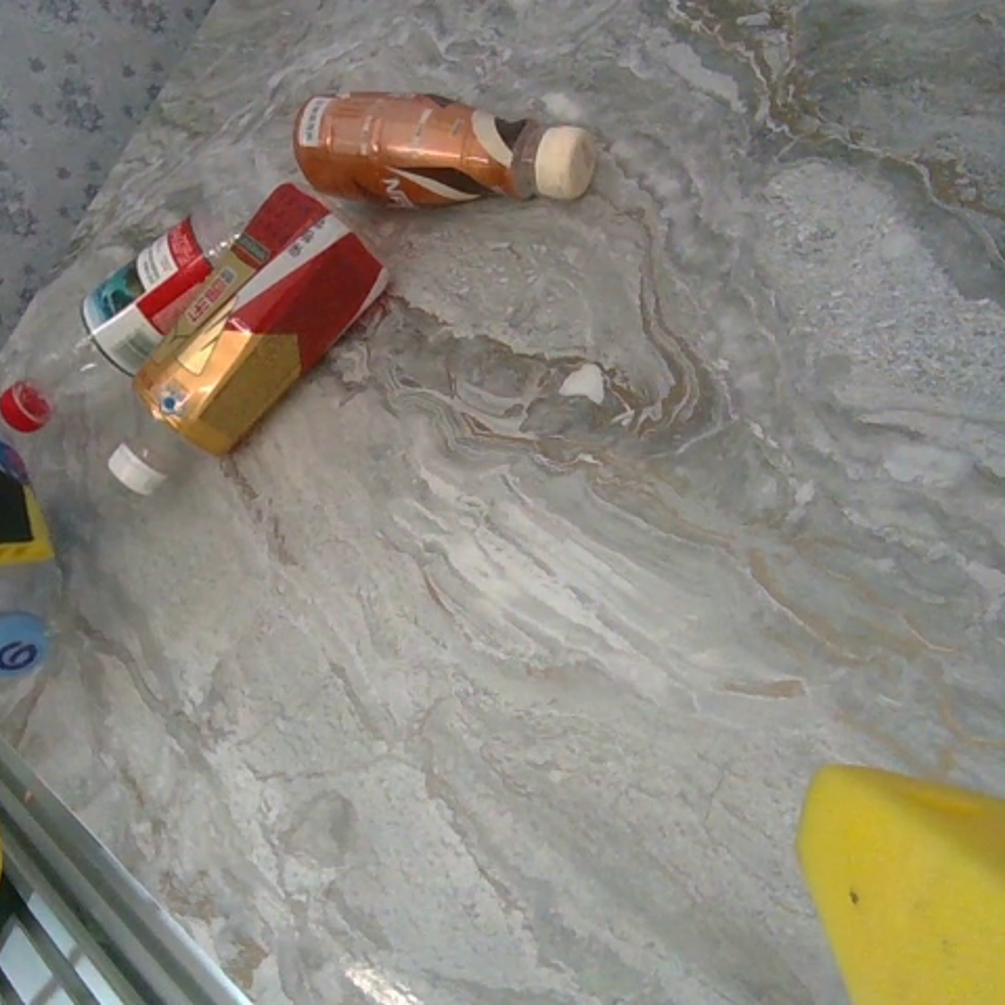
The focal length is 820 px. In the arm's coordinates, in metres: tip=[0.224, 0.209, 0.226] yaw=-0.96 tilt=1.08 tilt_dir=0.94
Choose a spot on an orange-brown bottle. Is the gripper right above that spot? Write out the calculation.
Orange-brown bottle: at (380, 147)
Spot straight below the gripper: (759, 917)
Gap right in the picture: about -0.090 m
Gap up in the picture: about 0.357 m
Picture right, in the arm's axes = (cos(yaw), sin(yaw)) = (cos(-0.96), sin(-0.96)) = (0.574, -0.819)
Picture up, in the arm's axes = (-sin(yaw), cos(yaw)) = (0.819, 0.574)
Move = gap right * picture right + gap up * picture up = -0.090 * (0.574, -0.819) + 0.357 * (0.819, 0.574) = (0.241, 0.279) m
Goal = tip + move = (0.224, 0.209) + (0.241, 0.279) = (0.465, 0.488) m
Length of the move = sqrt(0.241^2 + 0.279^2) = 0.369 m
Lined up (within 0.02 m)? 0.369 >= 0.02, so no
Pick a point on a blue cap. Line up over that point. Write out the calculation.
Blue cap: at (13, 637)
Spot straight below the gripper: (759, 917)
Gap right in the picture: about -0.359 m
Gap up in the picture: about 0.159 m
Picture right, in the arm's axes = (cos(yaw), sin(yaw)) = (cos(-0.96), sin(-0.96)) = (0.574, -0.819)
Picture up, in the arm's axes = (-sin(yaw), cos(yaw)) = (0.819, 0.574)
Move = gap right * picture right + gap up * picture up = -0.359 * (0.574, -0.819) + 0.159 * (0.819, 0.574) = (-0.076, 0.385) m
Goal = tip + move = (0.224, 0.209) + (-0.076, 0.385) = (0.148, 0.594) m
Length of the move = sqrt((-0.076)^2 + 0.385^2) = 0.392 m
Lined up to begin with (within 0.02 m)? 0.392 >= 0.02, so no
